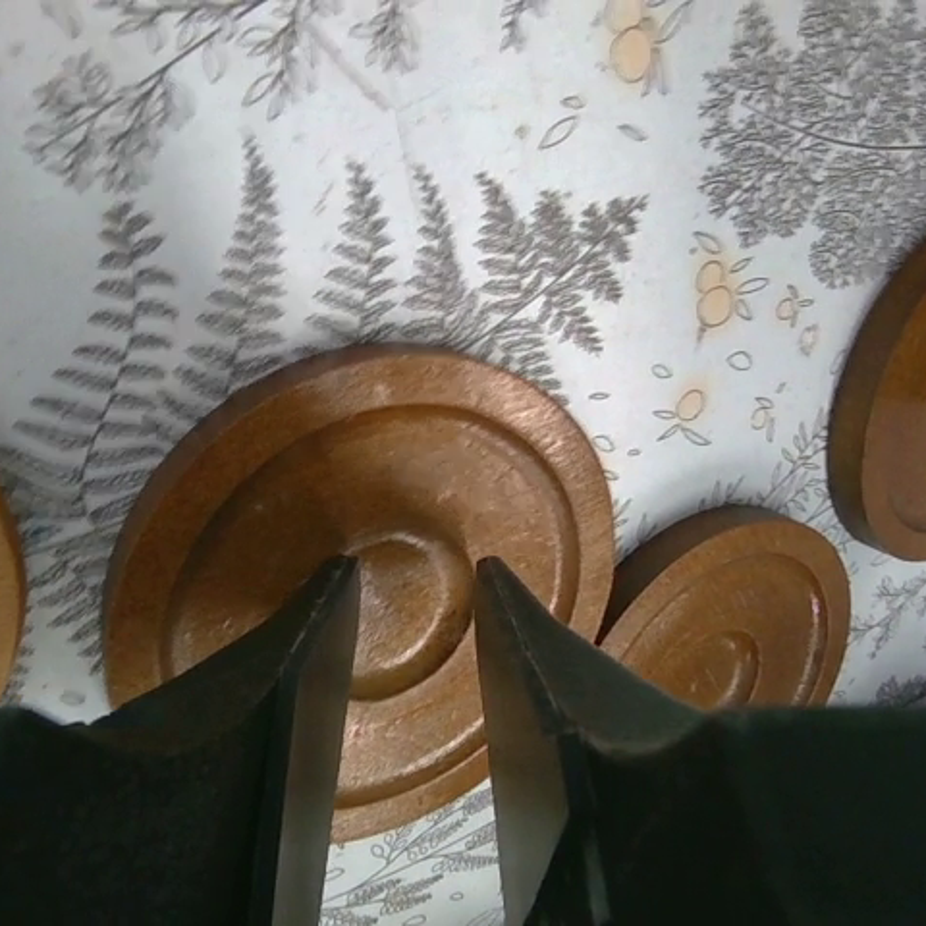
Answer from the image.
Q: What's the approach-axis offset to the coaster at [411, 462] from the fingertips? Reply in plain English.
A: Still 12 mm.
